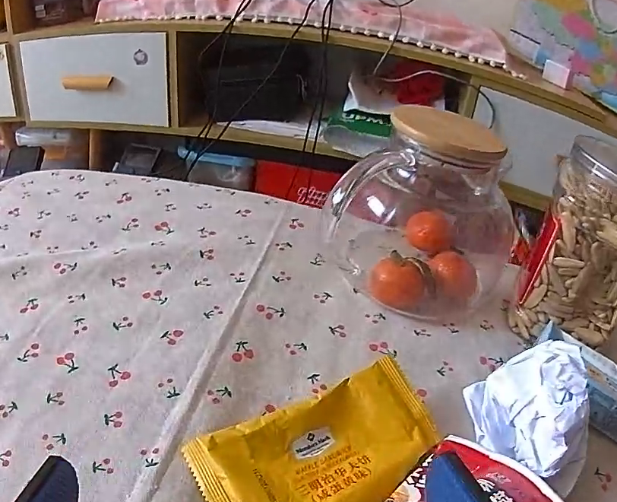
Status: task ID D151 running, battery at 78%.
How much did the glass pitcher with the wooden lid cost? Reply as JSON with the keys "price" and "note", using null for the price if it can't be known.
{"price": null, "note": "The photo does not show what the pitcher cost, so I can't tell."}
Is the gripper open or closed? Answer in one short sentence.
The gripper is open.
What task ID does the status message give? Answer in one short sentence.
The task ID is D151.
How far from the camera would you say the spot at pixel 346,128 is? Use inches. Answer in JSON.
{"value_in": 33.9}
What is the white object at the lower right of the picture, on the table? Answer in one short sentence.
It looks like a crumpled piece of white paper.
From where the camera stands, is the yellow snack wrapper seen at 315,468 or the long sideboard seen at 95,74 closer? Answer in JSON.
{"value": "yellow snack wrapper"}
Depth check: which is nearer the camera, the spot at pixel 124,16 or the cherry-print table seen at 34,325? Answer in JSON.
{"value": "cherry-print table seen at 34,325"}
